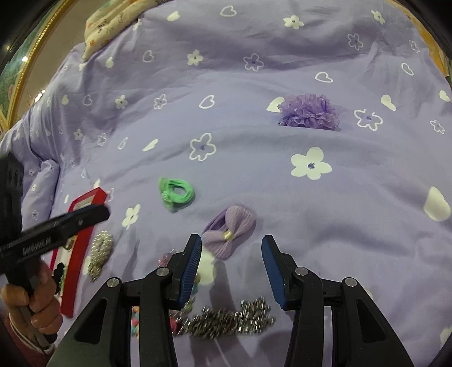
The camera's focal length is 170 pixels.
Measured end to end, the lilac bow is approximately five centimetres.
The camera is separated from the lilac bow by fourteen centimetres.
